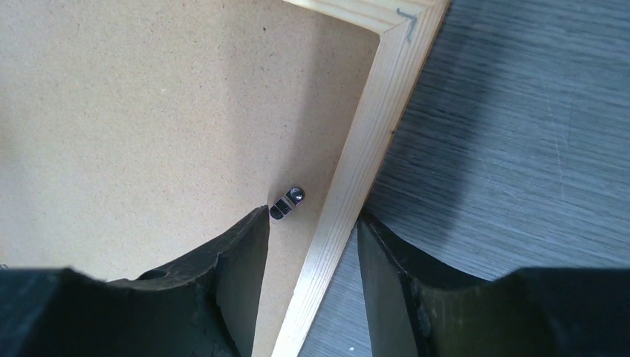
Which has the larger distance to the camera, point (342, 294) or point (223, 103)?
Point (342, 294), it's more distant.

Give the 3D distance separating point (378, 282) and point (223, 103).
Looks like 104 millimeters.

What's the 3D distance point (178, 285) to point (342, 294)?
Around 134 millimeters.

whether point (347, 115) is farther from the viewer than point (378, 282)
Yes.

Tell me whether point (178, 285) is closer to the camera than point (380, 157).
Yes.

